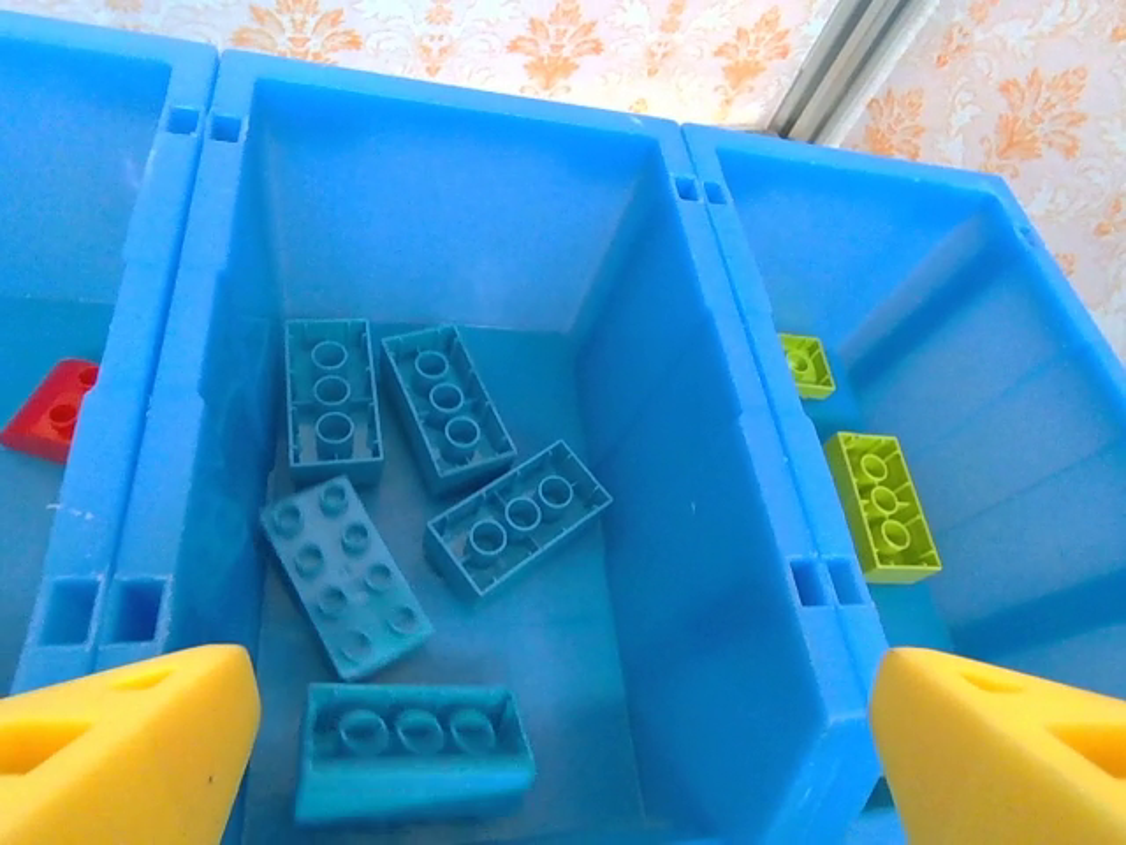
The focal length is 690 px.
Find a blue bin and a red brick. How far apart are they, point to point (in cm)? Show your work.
Blue bin: at (739, 458), depth ≈ 18.4 cm
Red brick: at (53, 411), depth ≈ 23.2 cm
Difference across the image ≈ 21.9 cm
Depth difference = 23.2 - 18.4 = 4.8 cm
Distance = √(difference across the image² + depth difference²) = √(21.9² + 4.8²) = 22.4 cm
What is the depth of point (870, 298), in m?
0.334
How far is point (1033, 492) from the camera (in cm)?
26.5
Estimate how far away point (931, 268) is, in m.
0.311
